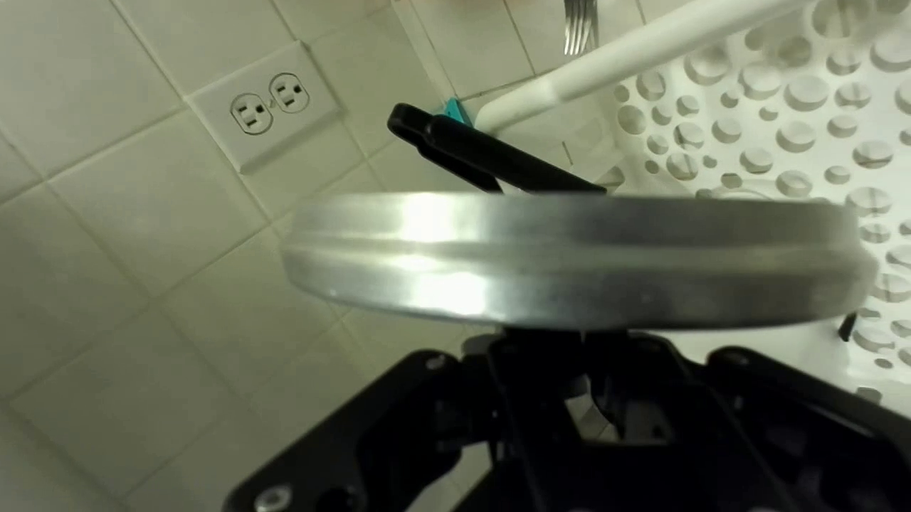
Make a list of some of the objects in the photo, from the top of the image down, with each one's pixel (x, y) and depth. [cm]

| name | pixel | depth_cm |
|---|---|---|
| white plastic handle | [699, 23] | 21.5 |
| white plastic dish rack | [771, 99] | 31.2 |
| teal plastic object | [453, 109] | 54.3 |
| white electrical outlet | [250, 112] | 44.4 |

